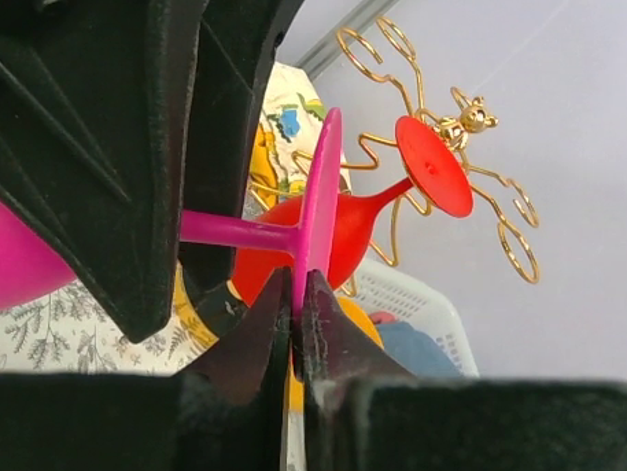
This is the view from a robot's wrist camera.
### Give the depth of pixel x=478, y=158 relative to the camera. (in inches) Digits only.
29.6

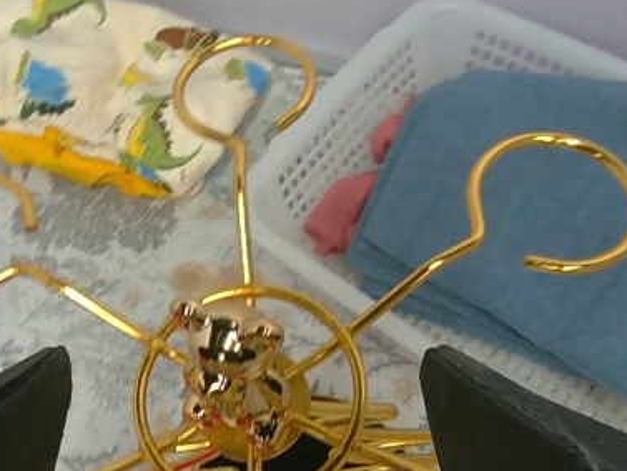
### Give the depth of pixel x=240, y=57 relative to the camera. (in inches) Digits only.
23.2

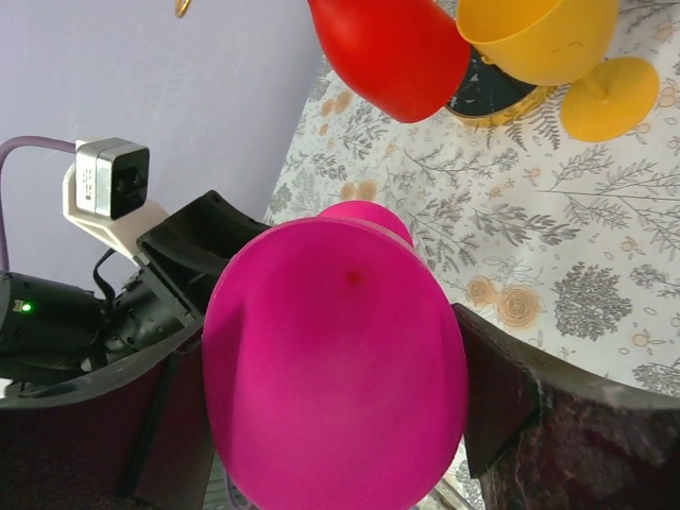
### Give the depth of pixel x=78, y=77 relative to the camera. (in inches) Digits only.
23.2

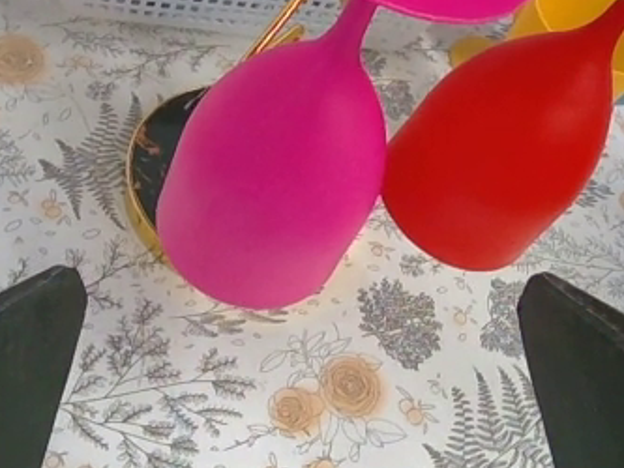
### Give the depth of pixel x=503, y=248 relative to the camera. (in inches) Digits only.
13.0

